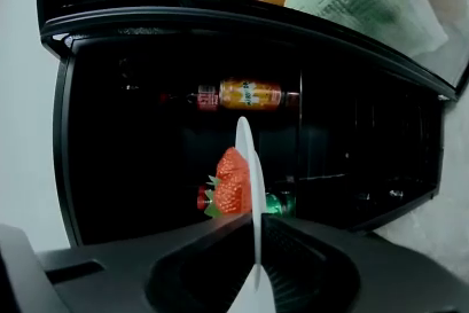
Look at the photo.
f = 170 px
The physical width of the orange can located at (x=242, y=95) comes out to 5.2 cm.
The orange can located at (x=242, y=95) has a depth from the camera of 30.1 cm.
